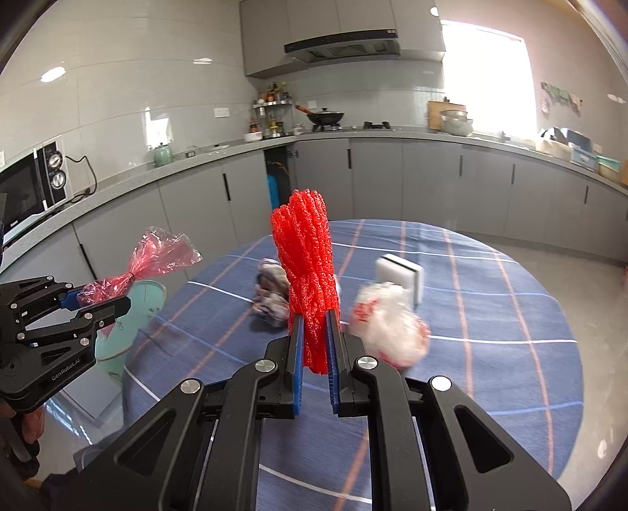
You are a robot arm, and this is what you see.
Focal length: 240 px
| Euclidean the spot at pixel (243, 118)–the spot at pixel (457, 137) (metres) | 1.8 |
| the spot at pixel (510, 272) camera range (metres) | 0.3 |
| camera-to-spot at pixel (186, 168) distance (metres) | 0.9 |
| farther target (the spot at pixel (457, 137), the spot at pixel (217, 349)) | spot at pixel (457, 137) |
| the spot at pixel (293, 124) to the spot at pixel (217, 349) dist (metres) | 2.4 |
| the spot at pixel (293, 124) distance to camera (metres) | 2.2 |
